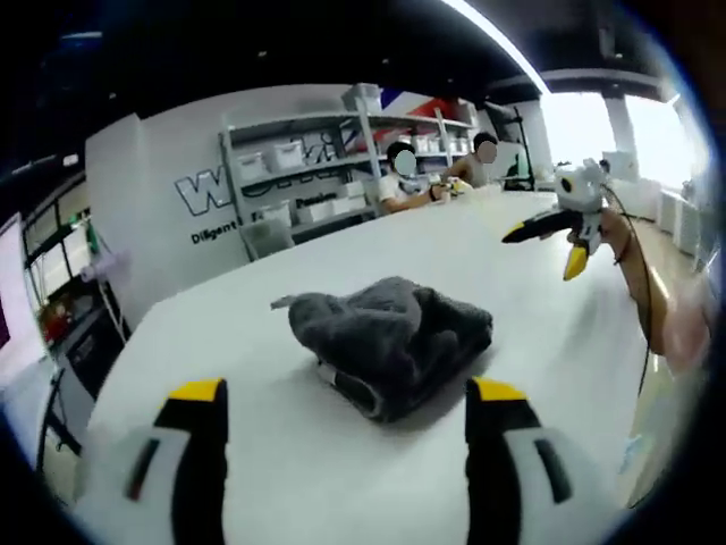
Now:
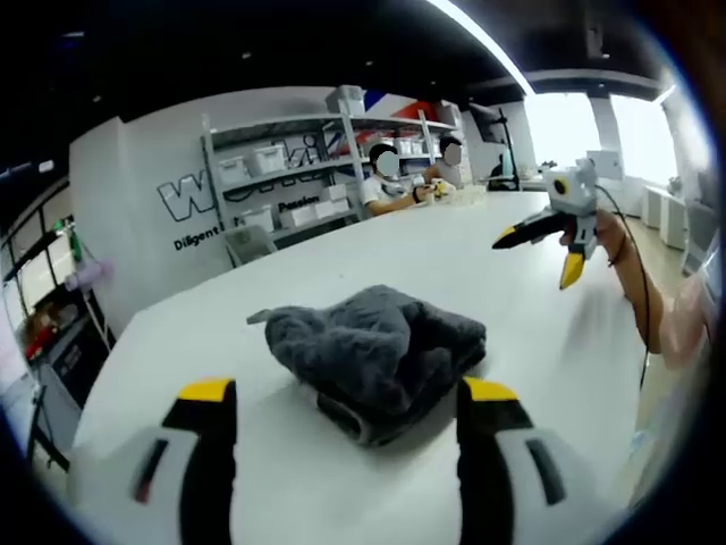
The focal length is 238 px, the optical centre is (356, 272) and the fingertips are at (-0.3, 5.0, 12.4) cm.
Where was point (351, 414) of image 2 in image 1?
[366, 391]
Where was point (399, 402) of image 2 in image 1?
[411, 376]
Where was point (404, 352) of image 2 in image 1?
[417, 328]
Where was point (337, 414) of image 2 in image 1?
[353, 391]
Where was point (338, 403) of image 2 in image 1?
[354, 380]
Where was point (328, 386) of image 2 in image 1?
[345, 364]
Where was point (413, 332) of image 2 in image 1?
[424, 314]
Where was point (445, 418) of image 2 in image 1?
[455, 395]
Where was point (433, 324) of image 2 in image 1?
[443, 308]
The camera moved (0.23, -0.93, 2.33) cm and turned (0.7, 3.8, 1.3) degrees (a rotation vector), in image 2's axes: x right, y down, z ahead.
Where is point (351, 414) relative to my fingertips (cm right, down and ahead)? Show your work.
Match in image 1: (366, 391)
Lens distortion: too large to triangulate
Depth by eye ≈ 16.3 cm
Right of the camera ≈ -0.4 cm
Down from the camera ≈ 11.2 cm
From the fingertips = (right, down, depth) − fingertips = (-0.4, 11.2, 16.3) − (-0.3, 5.0, 12.4) = (-0.1, 6.2, 3.9) cm
Between the fingers? no
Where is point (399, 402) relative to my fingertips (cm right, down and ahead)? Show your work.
Match in image 1: (411, 376)
Lens distortion: too large to triangulate
Depth by eye ≈ 13.0 cm
Right of the camera ≈ 2.7 cm
Down from the camera ≈ 8.1 cm
From the fingertips = (right, down, depth) − fingertips = (2.7, 8.1, 13.0) − (-0.3, 5.0, 12.4) = (3.0, 3.1, 0.6) cm
Between the fingers? no
